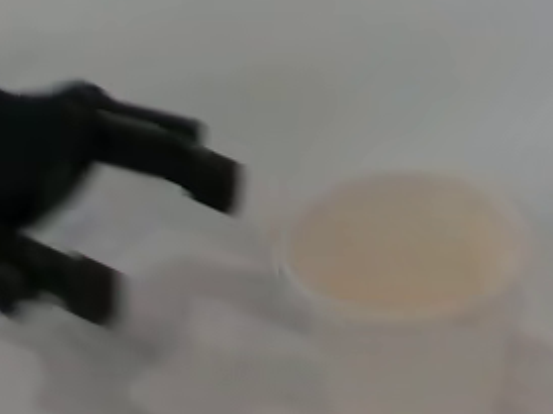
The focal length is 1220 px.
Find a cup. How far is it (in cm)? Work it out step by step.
Location: (404, 261)
Edges: (327, 360), (516, 283)
Apparent size = sqrt((516 - 327)^2 + (360 - 283)^2) = 204 px
Physical size ≈ 6.6 cm
Depth = focal length * physical size / apparent size = 1220 * 6.6 / 204 = 39.5 cm
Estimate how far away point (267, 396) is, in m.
0.448
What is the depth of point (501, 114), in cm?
57.6
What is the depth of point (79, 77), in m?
0.655
